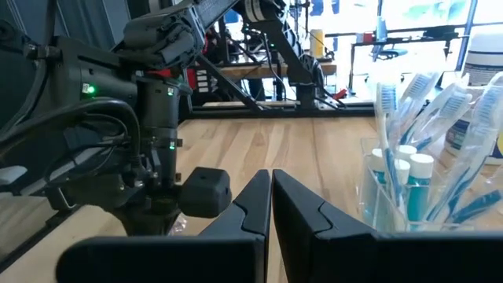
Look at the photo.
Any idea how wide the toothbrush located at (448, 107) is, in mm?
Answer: 31 millimetres
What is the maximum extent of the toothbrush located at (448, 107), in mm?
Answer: 82 millimetres
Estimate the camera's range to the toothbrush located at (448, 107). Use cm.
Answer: 25.5 centimetres
